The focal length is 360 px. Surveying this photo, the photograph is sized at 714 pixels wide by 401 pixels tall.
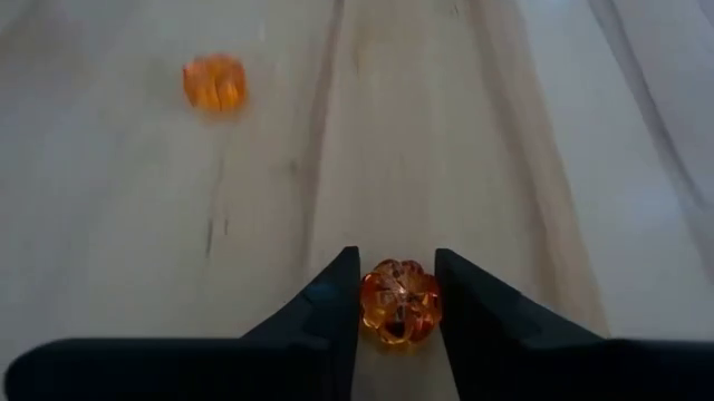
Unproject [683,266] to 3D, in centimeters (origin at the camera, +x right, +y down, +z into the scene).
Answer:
(10.4, 2.0, 11.5)

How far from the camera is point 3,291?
0.09m

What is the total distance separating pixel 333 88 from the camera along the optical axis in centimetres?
13.5

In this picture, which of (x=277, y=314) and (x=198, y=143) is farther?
(x=198, y=143)

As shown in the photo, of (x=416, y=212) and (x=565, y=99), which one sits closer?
(x=416, y=212)

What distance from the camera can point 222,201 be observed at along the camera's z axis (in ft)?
0.36

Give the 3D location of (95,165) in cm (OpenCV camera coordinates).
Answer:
(-8.2, -1.2, 11.2)

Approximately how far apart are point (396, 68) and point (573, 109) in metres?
0.07

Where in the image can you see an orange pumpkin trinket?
(399,303)

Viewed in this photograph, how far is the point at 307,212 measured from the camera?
0.361 feet

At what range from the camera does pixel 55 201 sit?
105mm

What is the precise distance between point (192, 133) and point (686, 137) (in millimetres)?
188

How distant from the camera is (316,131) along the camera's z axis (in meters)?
0.12

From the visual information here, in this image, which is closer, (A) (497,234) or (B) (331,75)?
(A) (497,234)

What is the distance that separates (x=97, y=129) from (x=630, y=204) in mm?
182

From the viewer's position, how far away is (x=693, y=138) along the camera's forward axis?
14.4 centimetres

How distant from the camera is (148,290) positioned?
0.10m

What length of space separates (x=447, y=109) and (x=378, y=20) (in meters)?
0.06
